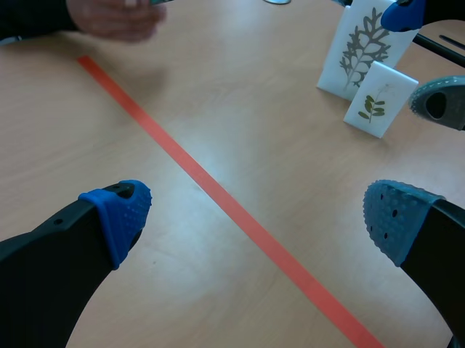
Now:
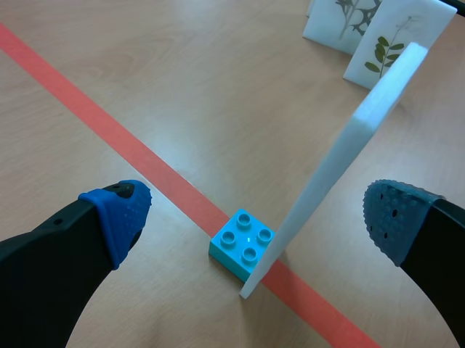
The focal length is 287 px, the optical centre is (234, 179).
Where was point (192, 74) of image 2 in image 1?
[232, 116]
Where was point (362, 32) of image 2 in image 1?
[358, 89]
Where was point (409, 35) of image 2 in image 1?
[388, 95]
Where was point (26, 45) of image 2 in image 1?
[128, 94]
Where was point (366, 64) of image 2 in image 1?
[359, 112]
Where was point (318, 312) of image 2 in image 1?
[297, 273]
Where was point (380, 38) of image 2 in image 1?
[367, 96]
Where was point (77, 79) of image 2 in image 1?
[158, 118]
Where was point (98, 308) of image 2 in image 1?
[171, 255]
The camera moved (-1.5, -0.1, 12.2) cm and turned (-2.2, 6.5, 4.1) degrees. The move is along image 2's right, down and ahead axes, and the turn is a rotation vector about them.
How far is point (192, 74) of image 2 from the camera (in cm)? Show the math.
Match in image 1: (232, 116)
Lens distortion: small
Corrected for the turn = (232, 116) rotated by (2.2, -6.5, -4.1) degrees = (194, 105)
Parallax in y = 105 - 74 = 31 px
Pixels from centre = 105 - 179 = -74 px
Depth = (focal length · move down - pixels from centre · move ahead) / parallax = (287 · (-0.1) - (-74) · 12.2) / 31 = (-28.7 - (-902.8)) / 31 = 874.1 / 31 = 28.2 cm
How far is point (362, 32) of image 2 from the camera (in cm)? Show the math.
Match in image 1: (358, 89)
Lens distortion: small
Corrected for the turn = (358, 89) rotated by (2.2, -6.5, -4.1) degrees = (316, 73)
Parallax in x = 316 - 362 = -46 px
Pixels from centre = 316 - 234 = 82 px
Depth = (focal length · move right - pixels from centre · move ahead) / parallax = (287 · (-1.5) - 82 · 12.2) / (-46) = (-430.5 - 1000.4) / (-46) = -1430.9 / (-46) = 31.1 cm
